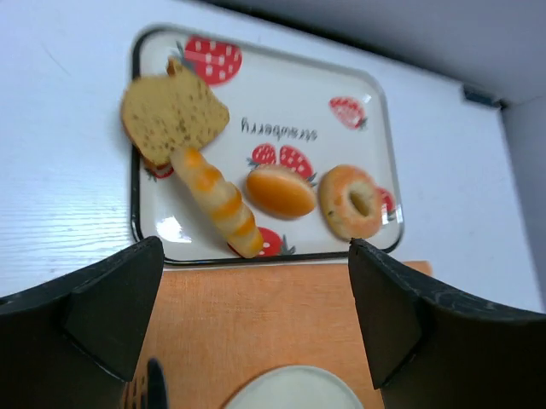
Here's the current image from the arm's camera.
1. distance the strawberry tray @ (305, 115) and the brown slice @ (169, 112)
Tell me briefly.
approx 0.191 meters
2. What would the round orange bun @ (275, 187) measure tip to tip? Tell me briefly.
Looks like 0.085 meters.
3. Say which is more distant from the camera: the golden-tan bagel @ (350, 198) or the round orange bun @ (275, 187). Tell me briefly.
The golden-tan bagel sits farther back.
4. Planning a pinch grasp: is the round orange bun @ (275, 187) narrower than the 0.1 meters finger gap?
Yes
